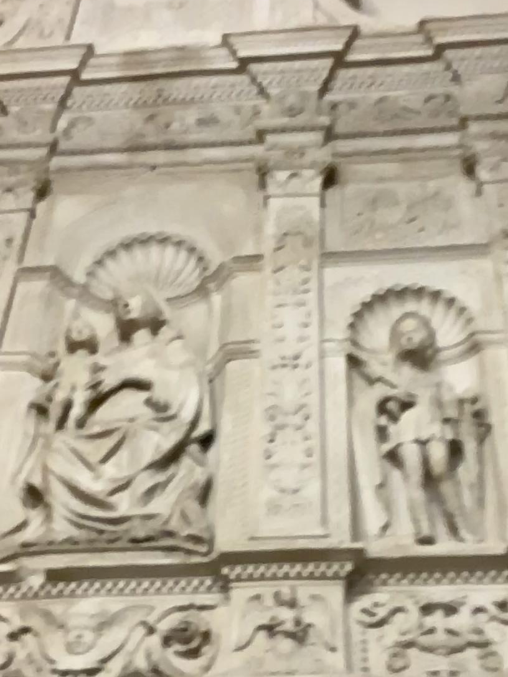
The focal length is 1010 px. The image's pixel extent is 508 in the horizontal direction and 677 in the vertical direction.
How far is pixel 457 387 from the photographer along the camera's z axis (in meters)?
2.28

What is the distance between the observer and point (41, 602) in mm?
1933

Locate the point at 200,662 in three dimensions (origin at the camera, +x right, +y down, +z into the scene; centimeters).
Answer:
(-10, 59, 179)

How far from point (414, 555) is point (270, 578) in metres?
0.29

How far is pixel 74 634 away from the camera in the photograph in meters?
1.87

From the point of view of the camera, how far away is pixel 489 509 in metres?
2.05

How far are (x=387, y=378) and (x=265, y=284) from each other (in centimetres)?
43

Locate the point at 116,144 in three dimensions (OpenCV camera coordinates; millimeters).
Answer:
(-396, -557, 2992)

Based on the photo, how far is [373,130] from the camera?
294 centimetres

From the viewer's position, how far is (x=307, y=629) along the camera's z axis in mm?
1819

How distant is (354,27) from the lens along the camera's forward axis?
3.12m

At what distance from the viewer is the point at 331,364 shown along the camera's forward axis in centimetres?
234

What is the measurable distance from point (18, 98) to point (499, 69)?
143 centimetres

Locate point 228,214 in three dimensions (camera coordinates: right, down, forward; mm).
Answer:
(-68, -334, 2782)

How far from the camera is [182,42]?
3153mm
